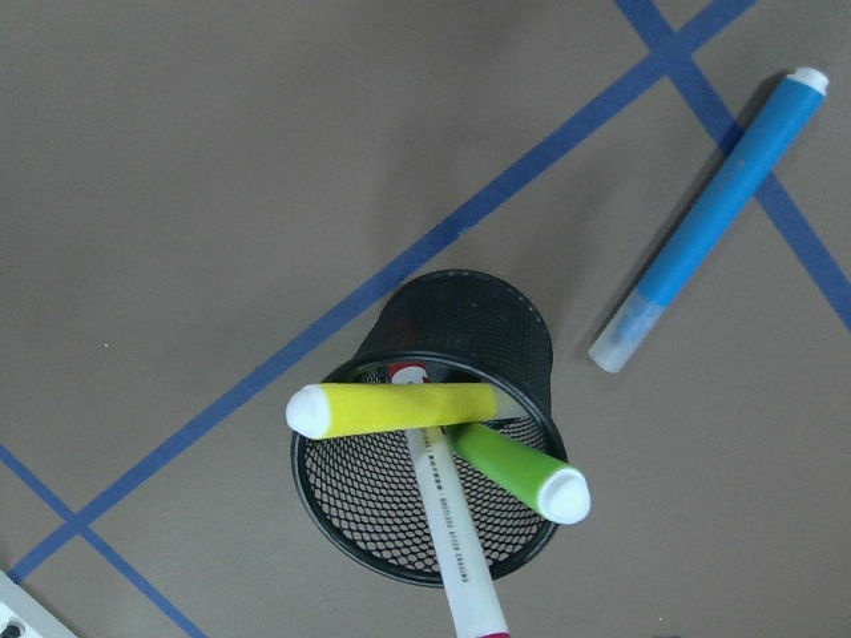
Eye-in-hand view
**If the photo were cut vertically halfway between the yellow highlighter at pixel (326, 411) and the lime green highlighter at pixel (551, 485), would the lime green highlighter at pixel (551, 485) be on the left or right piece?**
Right.

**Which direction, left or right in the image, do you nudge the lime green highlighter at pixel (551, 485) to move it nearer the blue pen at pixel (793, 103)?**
Right.

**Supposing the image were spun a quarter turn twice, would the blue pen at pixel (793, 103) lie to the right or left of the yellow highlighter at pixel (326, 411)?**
Left.

